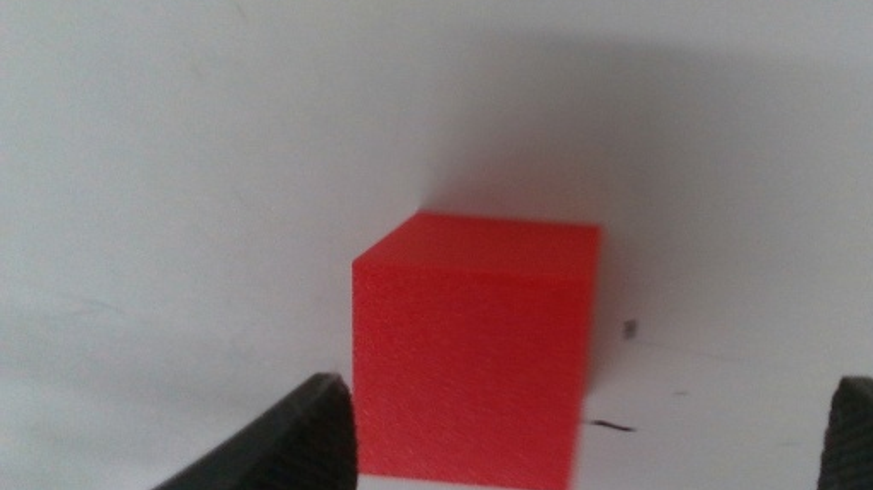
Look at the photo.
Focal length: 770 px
Suppose the red cube at (475,345) stays put and the stroke is blown away from it. Would the stroke drift to the right in the photo?
yes
In a horizontally flipped copy of this photo, is the stroke to the left or right of the red cube at (475,345)?
left
In a y-up frame laid over the photo, is the y component of the offset vector from the red cube at (475,345) toward the stroke negative or positive?
negative
